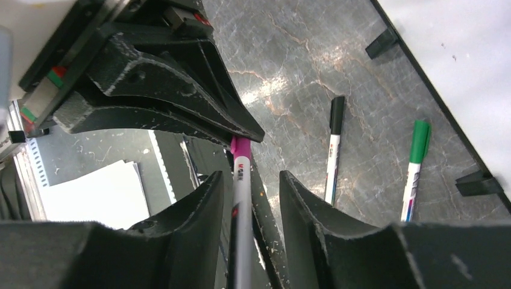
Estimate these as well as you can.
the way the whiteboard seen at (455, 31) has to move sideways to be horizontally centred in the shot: left.
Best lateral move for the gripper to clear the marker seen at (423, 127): left.
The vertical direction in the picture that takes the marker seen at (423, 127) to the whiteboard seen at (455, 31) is up.
